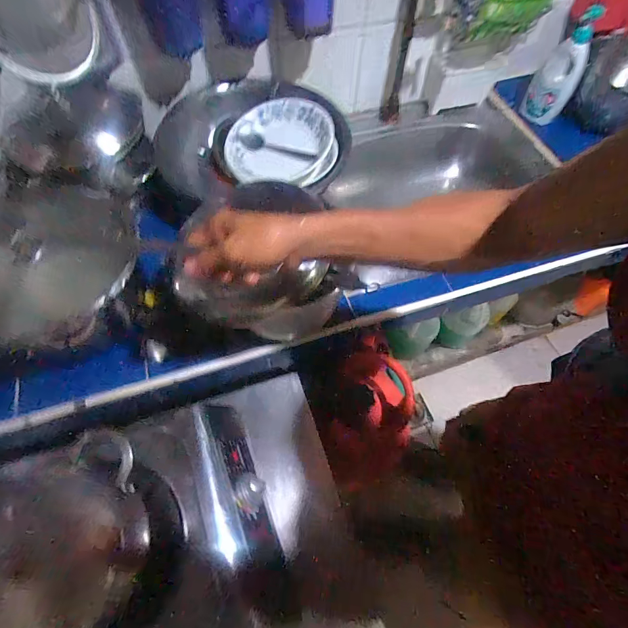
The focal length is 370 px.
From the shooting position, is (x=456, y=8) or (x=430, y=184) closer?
(x=456, y=8)

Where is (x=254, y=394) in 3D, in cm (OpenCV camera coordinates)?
(-12.1, 16.4, 75.1)

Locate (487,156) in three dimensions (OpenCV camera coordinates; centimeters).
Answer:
(49.0, -44.8, 104.5)

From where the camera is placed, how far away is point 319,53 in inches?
30.52

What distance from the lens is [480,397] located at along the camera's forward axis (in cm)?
142.5

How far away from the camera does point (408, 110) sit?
99.7 cm

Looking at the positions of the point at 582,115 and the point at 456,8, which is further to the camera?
the point at 582,115

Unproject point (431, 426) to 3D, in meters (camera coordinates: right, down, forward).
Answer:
(0.409, 0.391, 1.280)

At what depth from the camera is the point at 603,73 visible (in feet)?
2.84

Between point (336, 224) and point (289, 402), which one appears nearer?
point (336, 224)

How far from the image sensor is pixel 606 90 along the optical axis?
35.04 inches

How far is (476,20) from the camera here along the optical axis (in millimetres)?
737

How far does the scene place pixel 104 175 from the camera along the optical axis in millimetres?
651

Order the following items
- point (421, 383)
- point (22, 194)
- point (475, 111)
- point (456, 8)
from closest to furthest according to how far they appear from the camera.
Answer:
1. point (22, 194)
2. point (456, 8)
3. point (475, 111)
4. point (421, 383)

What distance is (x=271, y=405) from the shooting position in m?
0.76

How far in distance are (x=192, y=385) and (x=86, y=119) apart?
0.52 metres

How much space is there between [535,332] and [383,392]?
855mm

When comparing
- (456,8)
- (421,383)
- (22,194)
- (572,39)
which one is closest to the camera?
(22,194)

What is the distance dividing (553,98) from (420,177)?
0.34 meters

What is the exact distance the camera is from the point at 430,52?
866 millimetres

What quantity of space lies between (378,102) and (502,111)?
34.7 cm

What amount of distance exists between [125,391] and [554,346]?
4.911ft

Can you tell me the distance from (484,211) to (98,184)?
24.28 inches
